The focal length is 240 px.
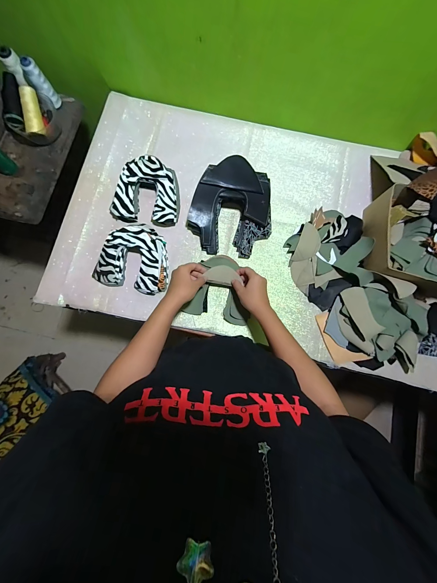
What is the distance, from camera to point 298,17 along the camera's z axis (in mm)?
457

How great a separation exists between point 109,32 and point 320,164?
0.591 meters

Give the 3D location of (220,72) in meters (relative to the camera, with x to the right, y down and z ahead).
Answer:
(0.004, -0.517, 0.578)

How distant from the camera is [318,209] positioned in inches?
24.38

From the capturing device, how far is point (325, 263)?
59.5 centimetres

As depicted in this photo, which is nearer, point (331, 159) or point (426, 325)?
point (426, 325)

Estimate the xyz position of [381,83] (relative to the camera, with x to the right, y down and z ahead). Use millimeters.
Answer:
(360, -459, 541)

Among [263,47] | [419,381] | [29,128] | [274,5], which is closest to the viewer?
[274,5]

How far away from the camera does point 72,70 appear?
0.680m

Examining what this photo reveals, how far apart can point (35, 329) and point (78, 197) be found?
104.5cm

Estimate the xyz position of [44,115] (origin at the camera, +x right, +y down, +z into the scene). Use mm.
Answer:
(-465, -471, 655)

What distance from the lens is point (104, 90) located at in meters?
0.711

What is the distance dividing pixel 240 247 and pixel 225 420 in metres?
0.458

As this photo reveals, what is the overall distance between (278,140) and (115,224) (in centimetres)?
49.9

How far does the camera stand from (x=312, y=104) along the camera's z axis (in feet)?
2.014

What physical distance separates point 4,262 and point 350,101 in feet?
5.685

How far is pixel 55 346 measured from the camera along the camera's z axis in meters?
1.280

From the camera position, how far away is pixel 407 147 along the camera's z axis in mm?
645

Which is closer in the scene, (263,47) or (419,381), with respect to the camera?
(263,47)

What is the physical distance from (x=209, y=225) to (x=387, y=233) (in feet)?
1.278

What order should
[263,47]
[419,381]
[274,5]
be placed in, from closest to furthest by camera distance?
1. [274,5]
2. [263,47]
3. [419,381]

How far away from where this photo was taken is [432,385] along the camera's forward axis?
1.864ft
